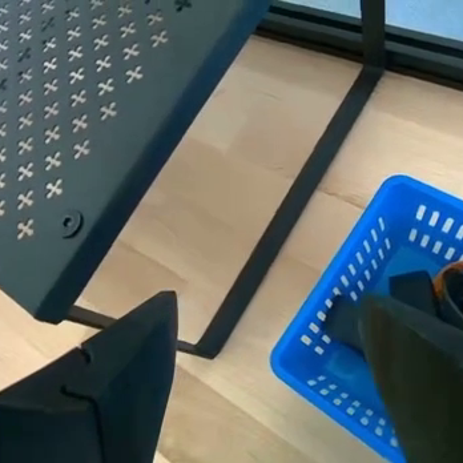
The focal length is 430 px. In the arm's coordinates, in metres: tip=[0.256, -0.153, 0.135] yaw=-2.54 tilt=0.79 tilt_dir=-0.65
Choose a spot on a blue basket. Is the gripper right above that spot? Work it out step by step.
Blue basket: pixel (382, 240)
Where the gripper would land: (334, 366)
Gap right in the picture ~ 0.033 m
Gap up in the picture ~ 0.062 m
Picture right, in the arm's axes = (cos(yaw), sin(yaw)) = (cos(-2.54), sin(-2.54)) = (-0.824, -0.566)
Picture up, in the arm's axes = (-sin(yaw), cos(yaw)) = (0.566, -0.824)
Move = gap right * picture right + gap up * picture up = 0.033 * (-0.824, -0.566) + 0.062 * (0.566, -0.824) = (0.008, -0.070) m
New position = tip + move = (0.256, -0.153) + (0.008, -0.070) = (0.264, -0.223) m
Distance to move = sqrt(0.008**2 + (-0.070)**2) = 0.070 m
Lined up (within 0.02 m)? 0.070 >= 0.02, so no
